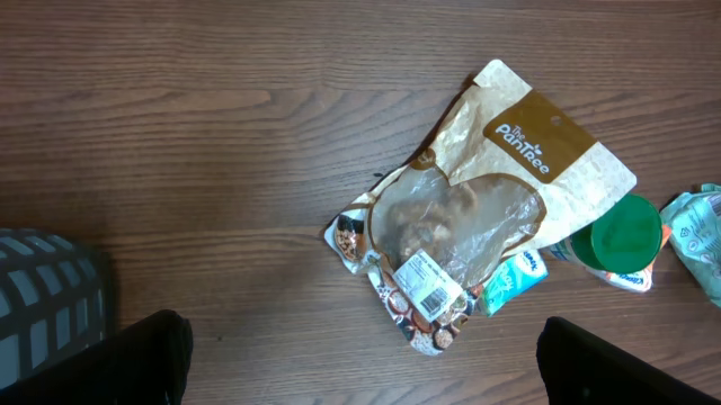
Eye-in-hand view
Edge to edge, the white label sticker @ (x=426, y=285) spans 4.9 cm.
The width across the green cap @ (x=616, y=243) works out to 6.8 cm.
